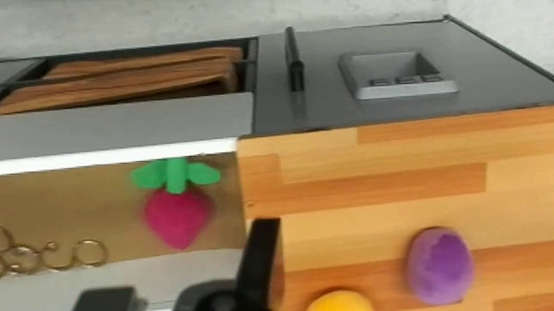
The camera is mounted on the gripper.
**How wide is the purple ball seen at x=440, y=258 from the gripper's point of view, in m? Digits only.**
0.062

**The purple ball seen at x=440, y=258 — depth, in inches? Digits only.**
22.4

